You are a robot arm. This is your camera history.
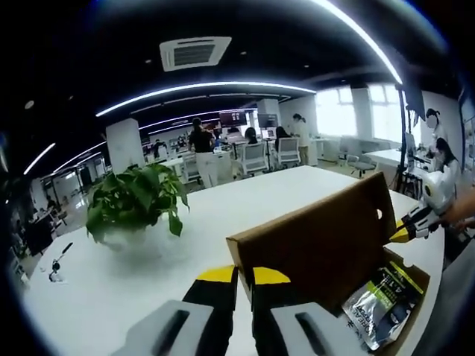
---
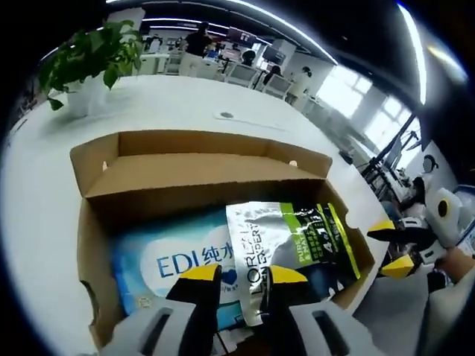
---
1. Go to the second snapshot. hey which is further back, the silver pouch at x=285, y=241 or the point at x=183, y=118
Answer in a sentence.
My answer is the point at x=183, y=118.
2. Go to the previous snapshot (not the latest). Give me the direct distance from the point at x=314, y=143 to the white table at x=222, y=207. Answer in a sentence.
I'd say 3.75 m.
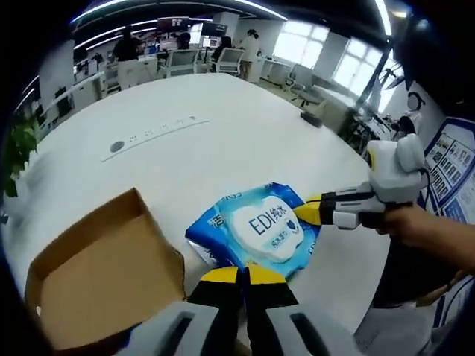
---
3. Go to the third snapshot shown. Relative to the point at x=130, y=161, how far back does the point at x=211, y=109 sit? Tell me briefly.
Just about 0.18 m.
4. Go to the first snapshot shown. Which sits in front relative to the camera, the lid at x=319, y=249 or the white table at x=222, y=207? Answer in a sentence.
The lid is closer.
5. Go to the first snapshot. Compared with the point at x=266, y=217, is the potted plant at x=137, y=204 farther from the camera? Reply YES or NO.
NO.
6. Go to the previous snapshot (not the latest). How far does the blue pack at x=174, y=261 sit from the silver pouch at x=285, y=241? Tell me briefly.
Close to 0.11 m.
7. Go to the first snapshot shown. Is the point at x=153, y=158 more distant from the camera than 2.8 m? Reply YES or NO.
YES.
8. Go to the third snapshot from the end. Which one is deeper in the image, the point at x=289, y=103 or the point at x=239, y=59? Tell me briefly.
The point at x=289, y=103.
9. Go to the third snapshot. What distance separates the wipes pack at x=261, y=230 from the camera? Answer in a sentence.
I'd say 0.15 m.
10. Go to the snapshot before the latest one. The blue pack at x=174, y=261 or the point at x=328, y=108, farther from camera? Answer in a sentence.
The point at x=328, y=108 is more distant.
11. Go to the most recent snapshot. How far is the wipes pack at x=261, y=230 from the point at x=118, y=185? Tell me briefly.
About 0.26 m, straight-line.
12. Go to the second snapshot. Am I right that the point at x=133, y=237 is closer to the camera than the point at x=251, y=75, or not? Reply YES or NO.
YES.
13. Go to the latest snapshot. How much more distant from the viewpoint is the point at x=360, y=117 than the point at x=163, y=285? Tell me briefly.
Something like 0.38 m.
